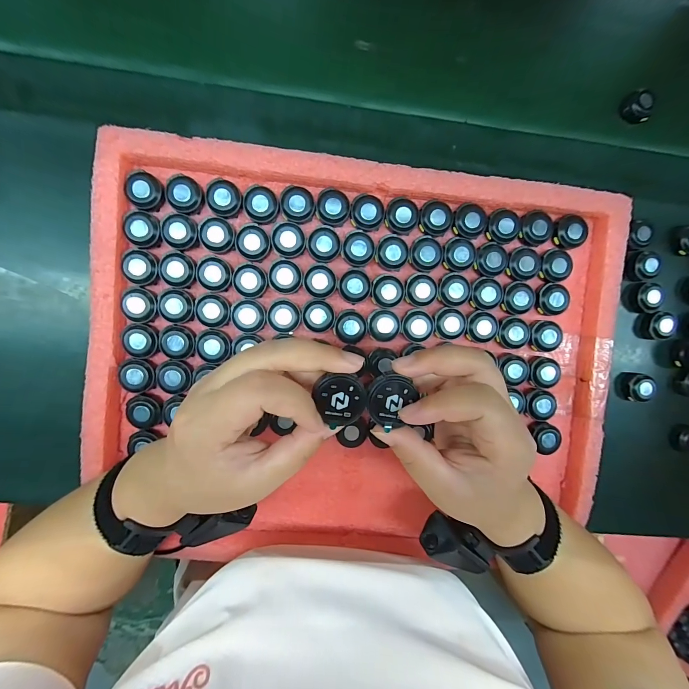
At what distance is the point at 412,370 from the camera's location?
0.175 metres

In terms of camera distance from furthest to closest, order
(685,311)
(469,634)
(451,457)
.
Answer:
(685,311), (469,634), (451,457)

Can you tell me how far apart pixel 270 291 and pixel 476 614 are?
303mm

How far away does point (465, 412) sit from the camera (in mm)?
162

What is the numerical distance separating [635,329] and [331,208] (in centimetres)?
34.1

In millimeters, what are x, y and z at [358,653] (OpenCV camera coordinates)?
(8, 188, 197)

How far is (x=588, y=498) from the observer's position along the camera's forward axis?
0.309 meters

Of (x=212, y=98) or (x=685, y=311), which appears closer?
(x=212, y=98)

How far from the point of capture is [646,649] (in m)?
0.246

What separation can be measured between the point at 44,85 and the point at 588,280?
52.5 centimetres

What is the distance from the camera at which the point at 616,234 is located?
0.293m

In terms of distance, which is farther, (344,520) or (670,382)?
(670,382)

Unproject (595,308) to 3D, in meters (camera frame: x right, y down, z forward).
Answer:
(0.234, -0.033, 0.301)

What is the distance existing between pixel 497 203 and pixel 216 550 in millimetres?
398

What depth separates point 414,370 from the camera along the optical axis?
0.175 metres

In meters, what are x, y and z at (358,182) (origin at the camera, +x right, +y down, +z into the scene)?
(0.012, -0.137, 0.273)

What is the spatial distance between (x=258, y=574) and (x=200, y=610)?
0.041m

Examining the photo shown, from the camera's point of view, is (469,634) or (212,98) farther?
(212,98)

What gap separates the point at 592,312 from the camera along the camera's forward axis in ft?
0.996

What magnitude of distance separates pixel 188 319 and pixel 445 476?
23.7cm

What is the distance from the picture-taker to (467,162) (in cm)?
32.0

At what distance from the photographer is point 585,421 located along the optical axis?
0.307 m

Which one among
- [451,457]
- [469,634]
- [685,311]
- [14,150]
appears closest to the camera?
[451,457]
